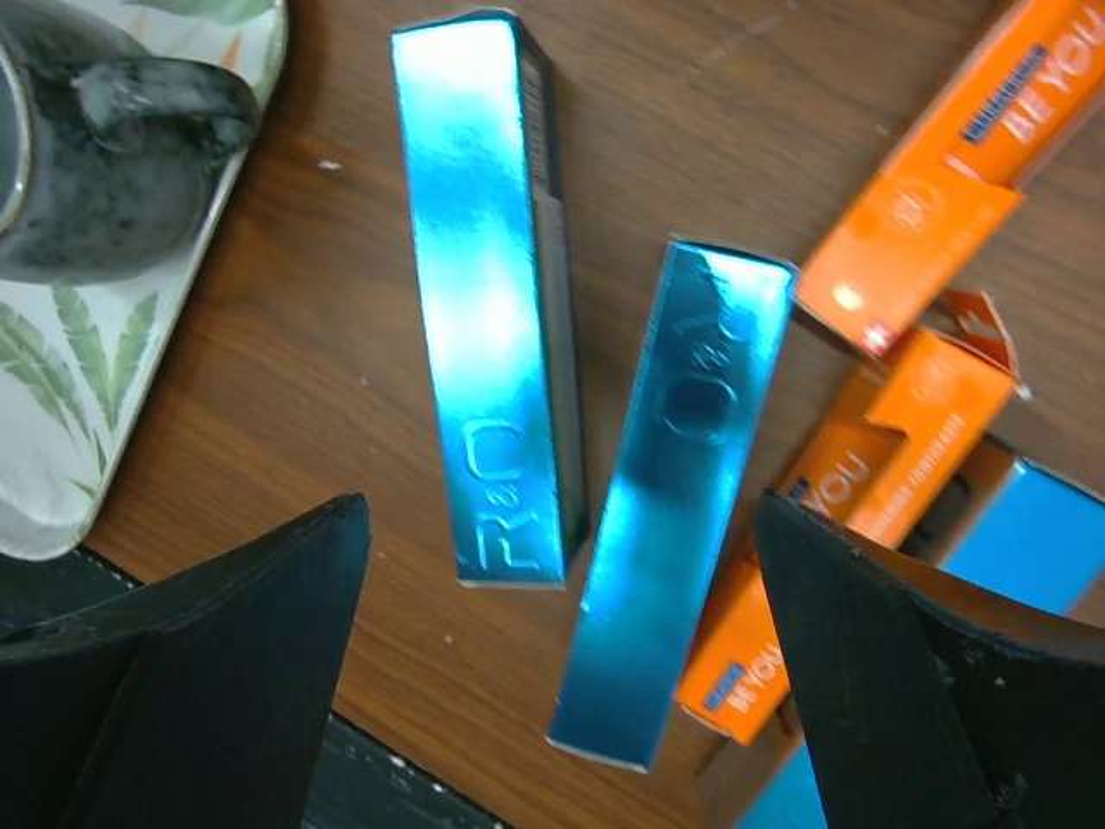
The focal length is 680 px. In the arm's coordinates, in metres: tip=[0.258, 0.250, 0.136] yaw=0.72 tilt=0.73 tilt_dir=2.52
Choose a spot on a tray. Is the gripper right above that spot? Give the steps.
Tray: at (82, 349)
Going straight down, the gripper lands at: (626, 418)
Offset right in the picture ≈ -0.250 m
Offset up in the picture ≈ 0.025 m
Picture right, in the arm's axes = (cos(yaw), sin(yaw)) = (cos(0.72), sin(0.72)) = (0.752, 0.659)
Picture up, in the arm's axes = (-sin(yaw), cos(yaw)) = (-0.659, 0.752)
Move = offset right × picture right + offset up × picture up = -0.250 × (0.752, 0.659) + 0.025 × (-0.659, 0.752) = (-0.204, -0.146) m
Target = tip + move = (0.258, 0.250) + (-0.204, -0.146) = (0.054, 0.104) m
Length of the move = √((-0.204)² + (-0.146)²) = 0.251 m
Lined up (within 0.02 m)? 0.251 ≥ 0.02, so no
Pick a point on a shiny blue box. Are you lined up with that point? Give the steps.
Shiny blue box: at (722, 301)
Going straight down, the gripper lands at: (626, 418)
Offset right in the picture ≈ 0.034 m
Offset up in the picture ≈ 0.045 m
Picture right, in the arm's axes = (cos(yaw), sin(yaw)) = (cos(0.72), sin(0.72)) = (0.752, 0.659)
Picture up, in the arm's axes = (-sin(yaw), cos(yaw)) = (-0.659, 0.752)
Move = offset right × picture right + offset up × picture up = 0.034 × (0.752, 0.659) + 0.045 × (-0.659, 0.752) = (-0.004, 0.056) m
Target = tip + move = (0.258, 0.250) + (-0.004, 0.056) = (0.254, 0.306) m
Length of the move = √((-0.004)² + 0.056²) = 0.056 m
Lined up (within 0.02 m)? 0.056 ≥ 0.02, so no
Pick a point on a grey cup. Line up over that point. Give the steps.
Grey cup: at (116, 133)
Going straight down, the gripper lands at: (626, 418)
Offset right in the picture ≈ -0.152 m
Offset up in the picture ≈ 0.098 m
Picture right, in the arm's axes = (cos(yaw), sin(yaw)) = (cos(0.72), sin(0.72)) = (0.752, 0.659)
Picture up, in the arm's axes = (-sin(yaw), cos(yaw)) = (-0.659, 0.752)
Move = offset right × picture right + offset up × picture up = -0.152 × (0.752, 0.659) + 0.098 × (-0.659, 0.752) = (-0.179, -0.026) m
Target = tip + move = (0.258, 0.250) + (-0.179, -0.026) = (0.079, 0.224) m
Length of the move = √((-0.179)² + (-0.026)²) = 0.181 m
Already lined up (within 0.02 m)? 0.181 ≥ 0.02, so no
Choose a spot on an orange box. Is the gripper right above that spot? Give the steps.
Orange box: at (1026, 87)
Going straight down, the gripper lands at: (626, 418)
Offset right in the picture ≈ 0.121 m
Offset up in the picture ≈ 0.107 m
Picture right, in the arm's axes = (cos(yaw), sin(yaw)) = (cos(0.72), sin(0.72)) = (0.752, 0.659)
Picture up, in the arm's axes = (-sin(yaw), cos(yaw)) = (-0.659, 0.752)
Move = offset right × picture right + offset up × picture up = 0.121 × (0.752, 0.659) + 0.107 × (-0.659, 0.752) = (0.020, 0.160) m
Target = tip + move = (0.258, 0.250) + (0.020, 0.160) = (0.278, 0.410) m
Length of the move = √(0.020² + 0.160²) = 0.161 m
Lined up (within 0.02 m)? 0.161 ≥ 0.02, so no
